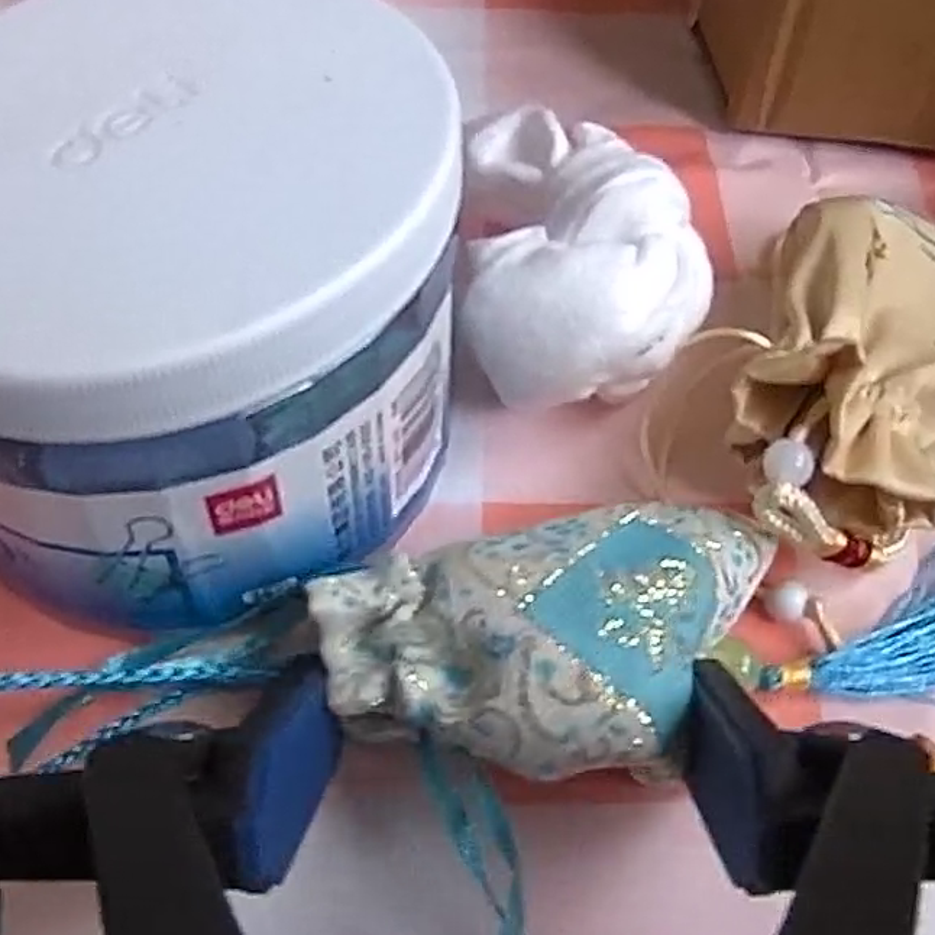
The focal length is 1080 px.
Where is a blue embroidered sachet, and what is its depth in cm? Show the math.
Position in the image: (562, 627)
Edges: (547, 521), (586, 773)
Span in the image = √((586 − 547)² + (773 − 521)²) = 255 px
True span ≈ 3.4 cm
Depth = focal length × true span ÷ span in the image = 1080 × 3.4 ÷ 255 = 14.4 cm
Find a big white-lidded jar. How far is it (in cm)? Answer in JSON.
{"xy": [149, 265], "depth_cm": 12.9}
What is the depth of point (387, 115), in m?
0.150
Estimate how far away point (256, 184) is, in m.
0.139
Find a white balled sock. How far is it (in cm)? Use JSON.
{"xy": [591, 272], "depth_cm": 17.8}
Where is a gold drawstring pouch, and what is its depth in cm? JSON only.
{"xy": [902, 359], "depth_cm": 18.8}
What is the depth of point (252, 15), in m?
0.164
